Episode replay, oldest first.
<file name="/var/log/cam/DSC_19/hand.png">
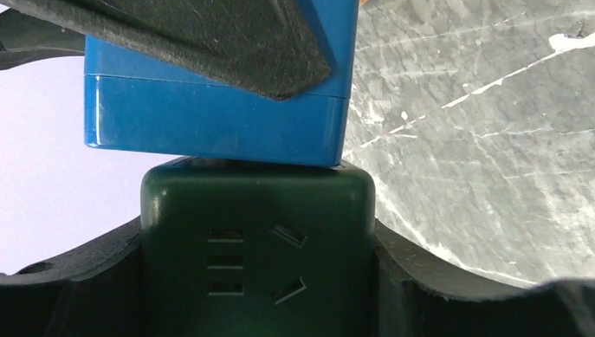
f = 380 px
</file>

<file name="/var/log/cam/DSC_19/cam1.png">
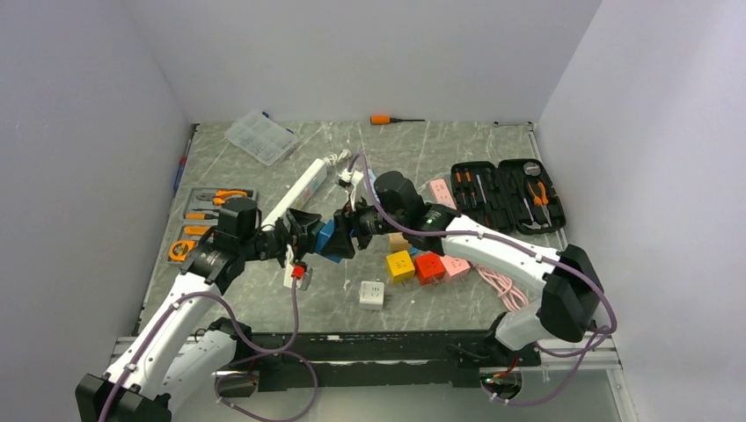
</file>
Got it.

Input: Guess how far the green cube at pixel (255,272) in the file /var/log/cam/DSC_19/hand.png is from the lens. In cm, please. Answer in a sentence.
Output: The green cube at pixel (255,272) in the file /var/log/cam/DSC_19/hand.png sits 8.7 centimeters from the camera.
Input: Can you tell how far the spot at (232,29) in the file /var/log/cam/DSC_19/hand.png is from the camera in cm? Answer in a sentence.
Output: Relative to the camera, the spot at (232,29) in the file /var/log/cam/DSC_19/hand.png sits at a depth of 7.1 centimeters.
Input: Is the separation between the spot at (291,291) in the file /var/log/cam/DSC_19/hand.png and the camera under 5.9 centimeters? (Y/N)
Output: N.
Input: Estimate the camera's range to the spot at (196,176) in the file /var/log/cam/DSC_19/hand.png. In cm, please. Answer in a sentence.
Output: Relative to the camera, the spot at (196,176) in the file /var/log/cam/DSC_19/hand.png sits at a depth of 8.5 centimeters.
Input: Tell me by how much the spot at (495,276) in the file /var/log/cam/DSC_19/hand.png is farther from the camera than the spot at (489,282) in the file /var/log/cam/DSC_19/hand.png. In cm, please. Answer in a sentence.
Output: Relative to the spot at (489,282) in the file /var/log/cam/DSC_19/hand.png, the spot at (495,276) in the file /var/log/cam/DSC_19/hand.png is further back by 20.9 centimeters.
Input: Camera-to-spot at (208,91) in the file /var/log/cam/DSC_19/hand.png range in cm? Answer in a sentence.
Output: The spot at (208,91) in the file /var/log/cam/DSC_19/hand.png lies at roughly 8.1 centimeters from the camera.
